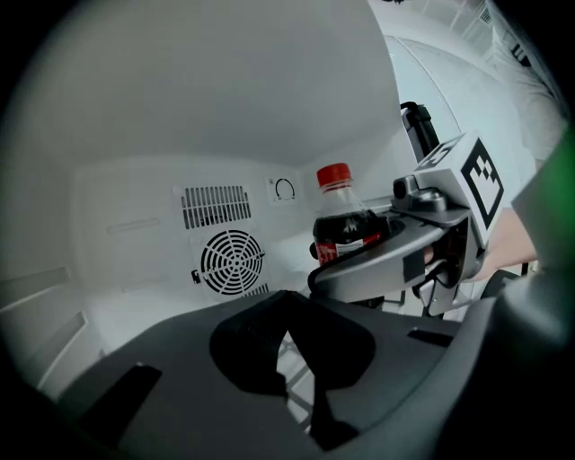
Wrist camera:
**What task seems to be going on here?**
Handling a drink bottle in a fridge

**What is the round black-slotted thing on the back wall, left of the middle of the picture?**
It is a round fan grille.

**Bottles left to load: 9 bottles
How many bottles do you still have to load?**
I still have 9 bottles left to load.

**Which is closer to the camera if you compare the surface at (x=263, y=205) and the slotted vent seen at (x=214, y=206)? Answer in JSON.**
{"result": "slotted vent seen at (x=214, y=206)"}

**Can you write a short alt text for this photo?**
A wrist-camera view of a white fridge-like interior with a red-capped bottle of dark drink beside another gripper.

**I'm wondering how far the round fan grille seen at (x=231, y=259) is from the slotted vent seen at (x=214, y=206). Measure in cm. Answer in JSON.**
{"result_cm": 6.8}

